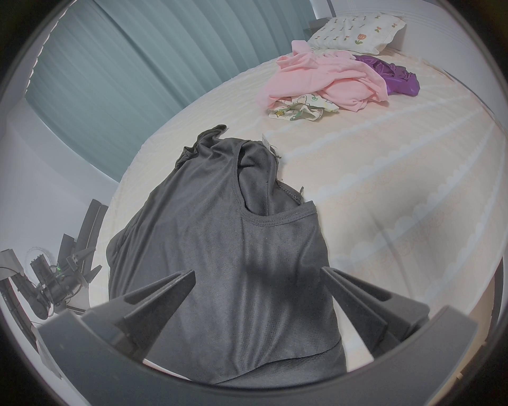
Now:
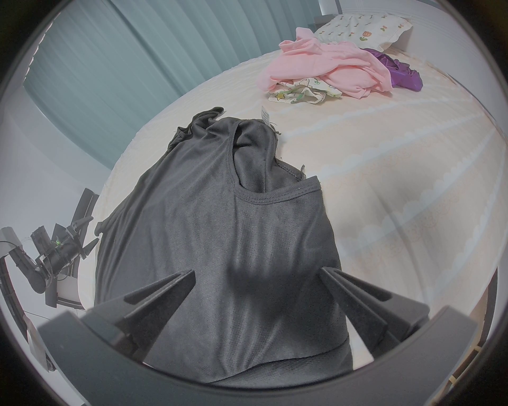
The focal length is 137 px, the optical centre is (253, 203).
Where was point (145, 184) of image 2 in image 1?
[155, 201]
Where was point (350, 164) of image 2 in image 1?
[345, 184]
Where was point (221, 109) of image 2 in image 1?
[224, 127]
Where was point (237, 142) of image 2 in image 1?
[241, 163]
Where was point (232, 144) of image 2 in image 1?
[236, 165]
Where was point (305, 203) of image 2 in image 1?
[303, 225]
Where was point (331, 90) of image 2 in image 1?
[328, 105]
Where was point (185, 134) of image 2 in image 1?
[191, 153]
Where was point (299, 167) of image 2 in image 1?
[298, 189]
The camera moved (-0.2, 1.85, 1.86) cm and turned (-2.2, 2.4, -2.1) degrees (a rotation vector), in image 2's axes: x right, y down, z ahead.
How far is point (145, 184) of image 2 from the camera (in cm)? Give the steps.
Match in image 1: (155, 201)
Lens distortion: too large to triangulate
Depth ≈ 27.4 cm
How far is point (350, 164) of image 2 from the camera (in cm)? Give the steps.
Match in image 1: (345, 184)
Lens distortion: too large to triangulate
Depth ≈ 12.7 cm
